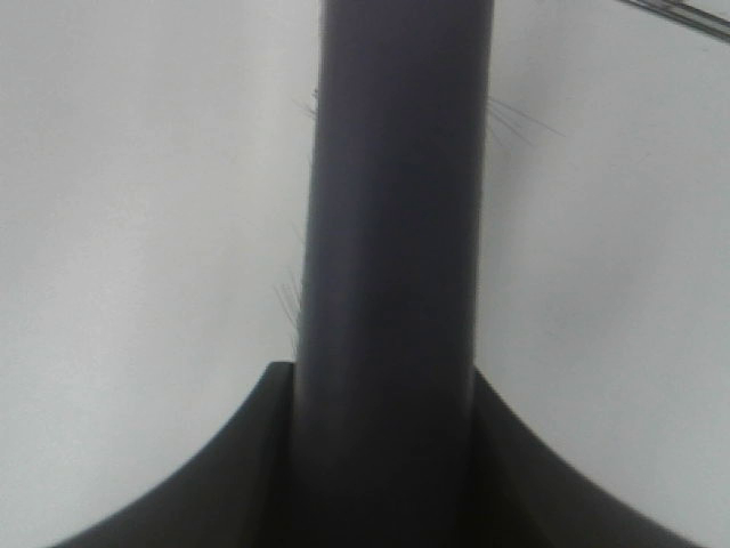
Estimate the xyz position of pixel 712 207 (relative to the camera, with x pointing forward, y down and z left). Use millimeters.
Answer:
(269, -22, -162)

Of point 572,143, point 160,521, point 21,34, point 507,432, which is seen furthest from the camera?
point 572,143

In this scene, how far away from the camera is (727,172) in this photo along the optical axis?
0.27 meters

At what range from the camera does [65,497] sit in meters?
0.24

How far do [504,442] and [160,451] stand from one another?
197 mm

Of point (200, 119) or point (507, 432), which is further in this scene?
point (200, 119)

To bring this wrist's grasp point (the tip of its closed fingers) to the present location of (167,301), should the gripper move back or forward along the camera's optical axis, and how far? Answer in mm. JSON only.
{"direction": "forward", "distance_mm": 118}

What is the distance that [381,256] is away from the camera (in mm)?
89

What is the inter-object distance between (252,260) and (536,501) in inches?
7.41

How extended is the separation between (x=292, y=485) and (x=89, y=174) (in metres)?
0.19

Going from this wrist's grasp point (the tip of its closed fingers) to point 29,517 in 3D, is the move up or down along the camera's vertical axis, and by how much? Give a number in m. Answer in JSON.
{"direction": "down", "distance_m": 0.076}

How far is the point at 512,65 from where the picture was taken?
25.4 cm

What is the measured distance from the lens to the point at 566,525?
0.213 feet

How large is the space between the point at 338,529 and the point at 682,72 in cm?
26.2

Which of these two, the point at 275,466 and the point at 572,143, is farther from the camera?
the point at 572,143

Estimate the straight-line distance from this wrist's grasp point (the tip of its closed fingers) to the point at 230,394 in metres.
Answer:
0.14

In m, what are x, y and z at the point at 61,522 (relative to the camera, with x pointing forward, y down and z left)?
(0.237, 0.110, 0.125)

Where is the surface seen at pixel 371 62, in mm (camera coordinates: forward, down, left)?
(92, -31, -1)

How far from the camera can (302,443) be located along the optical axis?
0.09 meters

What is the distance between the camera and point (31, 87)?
226mm

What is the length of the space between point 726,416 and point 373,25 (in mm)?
280

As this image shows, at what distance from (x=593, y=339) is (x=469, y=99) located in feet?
0.67

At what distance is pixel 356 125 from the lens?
0.09 m

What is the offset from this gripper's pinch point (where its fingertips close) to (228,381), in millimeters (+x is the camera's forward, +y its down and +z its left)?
(124, 23, 58)

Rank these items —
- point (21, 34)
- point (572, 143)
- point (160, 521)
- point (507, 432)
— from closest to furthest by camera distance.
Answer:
point (160, 521) < point (507, 432) < point (21, 34) < point (572, 143)

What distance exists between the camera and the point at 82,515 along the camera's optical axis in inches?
9.40

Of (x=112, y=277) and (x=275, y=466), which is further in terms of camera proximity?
(x=112, y=277)
